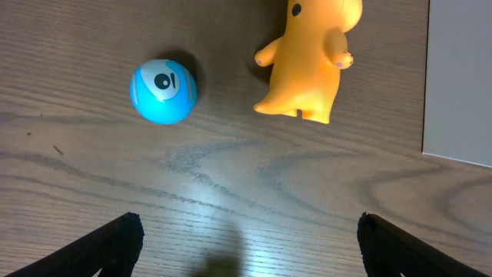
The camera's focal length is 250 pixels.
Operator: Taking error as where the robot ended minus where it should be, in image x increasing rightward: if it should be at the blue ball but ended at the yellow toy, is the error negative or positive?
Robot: positive
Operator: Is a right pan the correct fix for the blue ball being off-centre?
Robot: no
